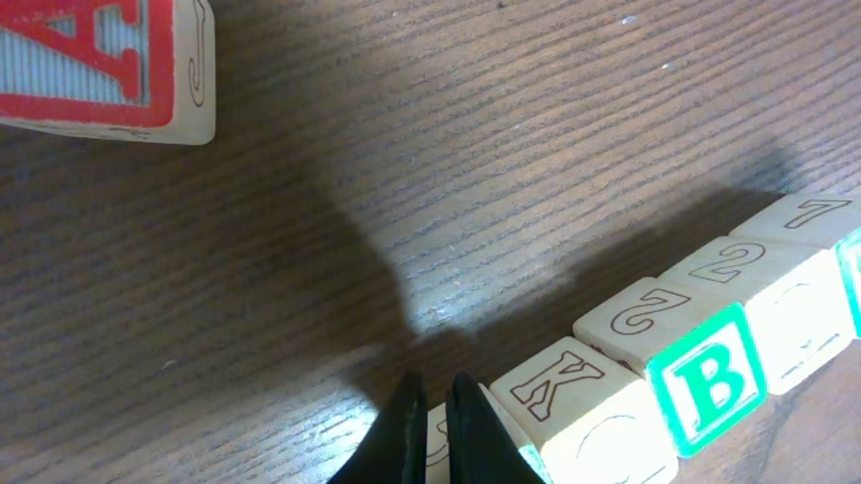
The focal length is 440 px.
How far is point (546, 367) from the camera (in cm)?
11.5
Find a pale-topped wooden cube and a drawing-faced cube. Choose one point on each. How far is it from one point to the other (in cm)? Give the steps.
Pale-topped wooden cube: at (581, 405), depth ≈ 9.8 cm
Drawing-faced cube: at (667, 328), depth ≈ 10.5 cm
Difference in the image plane ≈ 2.8 cm
Depth difference = 10.5 - 9.8 = 0.7 cm
Straight-line distance = √(difference in the image plane² + depth difference²) = √(2.8² + 0.7²) = 2.9 cm
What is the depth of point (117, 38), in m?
0.06
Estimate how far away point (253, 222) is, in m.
0.10
